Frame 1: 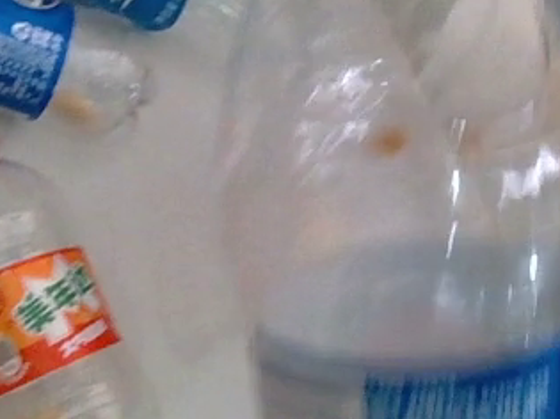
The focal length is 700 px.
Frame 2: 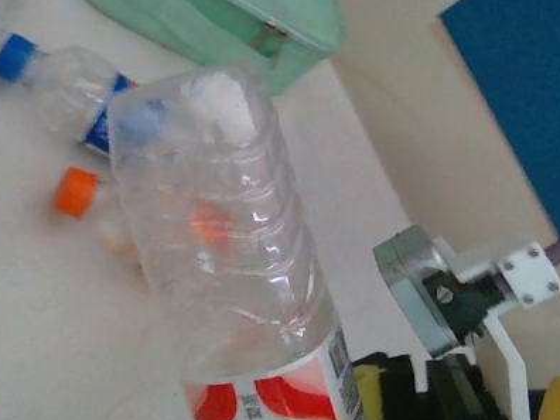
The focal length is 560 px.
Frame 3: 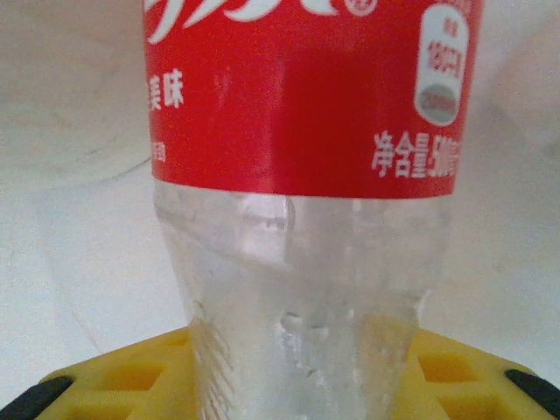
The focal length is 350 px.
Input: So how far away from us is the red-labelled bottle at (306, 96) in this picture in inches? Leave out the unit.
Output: 2.1
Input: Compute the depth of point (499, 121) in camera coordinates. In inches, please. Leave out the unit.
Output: 3.7
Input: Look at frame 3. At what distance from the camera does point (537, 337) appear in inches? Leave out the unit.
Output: 3.8
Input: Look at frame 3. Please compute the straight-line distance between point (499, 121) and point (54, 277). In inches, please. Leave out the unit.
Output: 8.9
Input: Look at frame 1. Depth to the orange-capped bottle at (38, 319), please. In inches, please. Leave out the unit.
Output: 10.2
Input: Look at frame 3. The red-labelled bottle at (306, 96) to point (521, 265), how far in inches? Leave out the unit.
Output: 3.3
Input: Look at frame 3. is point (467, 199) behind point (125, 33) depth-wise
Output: Yes.
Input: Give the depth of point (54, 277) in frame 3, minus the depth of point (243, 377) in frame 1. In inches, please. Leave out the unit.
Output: -7.1
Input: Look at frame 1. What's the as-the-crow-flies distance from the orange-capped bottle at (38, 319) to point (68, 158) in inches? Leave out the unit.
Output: 4.6
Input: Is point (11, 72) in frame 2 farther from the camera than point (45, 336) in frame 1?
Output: Yes.
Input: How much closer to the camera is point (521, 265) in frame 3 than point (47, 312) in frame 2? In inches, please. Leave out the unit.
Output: 9.2
